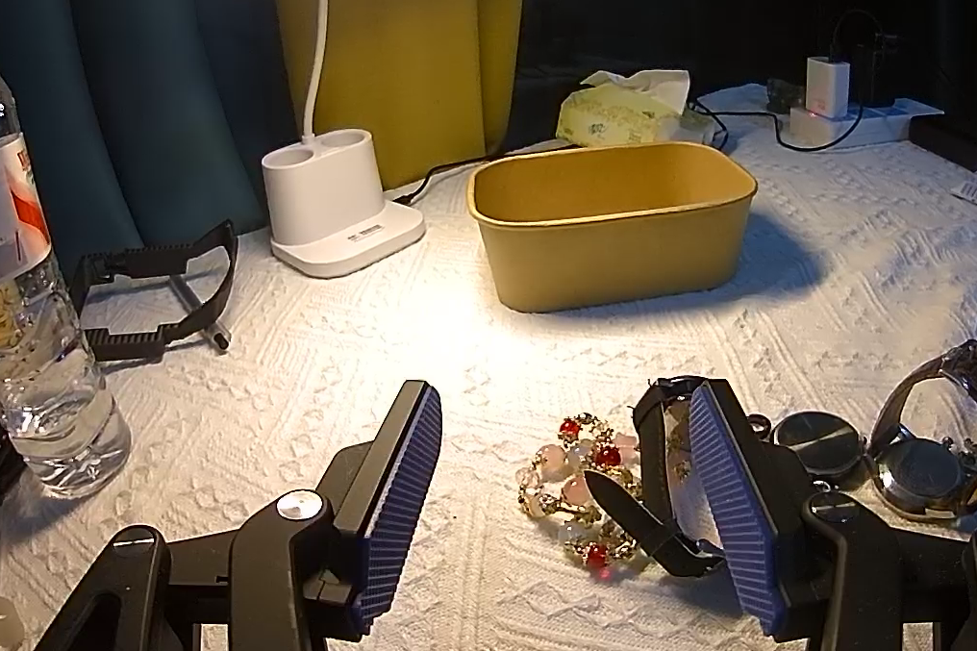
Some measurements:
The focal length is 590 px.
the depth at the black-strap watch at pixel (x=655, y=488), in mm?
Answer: 179 mm
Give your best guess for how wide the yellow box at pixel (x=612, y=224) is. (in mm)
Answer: 146 mm
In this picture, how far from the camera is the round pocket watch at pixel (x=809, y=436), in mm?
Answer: 213 mm
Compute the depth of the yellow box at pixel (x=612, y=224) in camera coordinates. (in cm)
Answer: 29.7 cm
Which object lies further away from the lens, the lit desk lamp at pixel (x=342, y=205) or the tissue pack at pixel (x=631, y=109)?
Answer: The tissue pack
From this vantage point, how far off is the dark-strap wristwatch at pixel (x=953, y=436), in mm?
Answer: 205 mm
